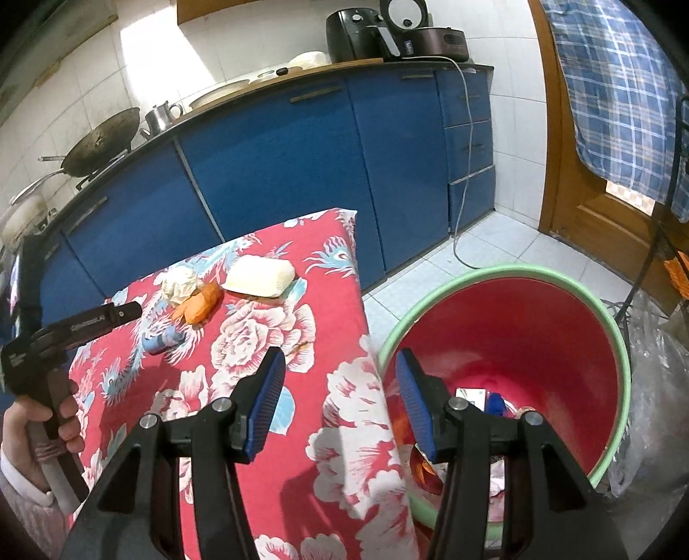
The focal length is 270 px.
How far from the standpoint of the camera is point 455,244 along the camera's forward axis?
3.671ft

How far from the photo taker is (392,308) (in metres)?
0.950

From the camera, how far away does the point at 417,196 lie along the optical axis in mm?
916

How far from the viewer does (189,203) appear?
544mm

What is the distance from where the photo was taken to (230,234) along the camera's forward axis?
644mm

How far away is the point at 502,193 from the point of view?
113.1 centimetres

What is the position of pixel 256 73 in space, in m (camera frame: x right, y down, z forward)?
(-0.362, -0.896, 0.805)

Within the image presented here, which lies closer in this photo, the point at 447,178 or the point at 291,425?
the point at 291,425

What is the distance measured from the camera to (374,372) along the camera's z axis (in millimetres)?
181

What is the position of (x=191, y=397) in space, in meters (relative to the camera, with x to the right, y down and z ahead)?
(-0.138, 0.103, 0.198)

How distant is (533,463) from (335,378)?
15.1 centimetres

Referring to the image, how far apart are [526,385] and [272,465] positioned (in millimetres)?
372

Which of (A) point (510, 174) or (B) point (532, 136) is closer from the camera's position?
(B) point (532, 136)

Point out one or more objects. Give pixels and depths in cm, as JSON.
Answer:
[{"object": "red bin", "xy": [516, 310], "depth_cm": 25.2}]

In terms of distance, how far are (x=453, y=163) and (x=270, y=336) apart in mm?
1018

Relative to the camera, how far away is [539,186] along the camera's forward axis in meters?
0.923

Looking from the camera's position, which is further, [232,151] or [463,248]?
[463,248]

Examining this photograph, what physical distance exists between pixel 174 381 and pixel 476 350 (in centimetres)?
37.2
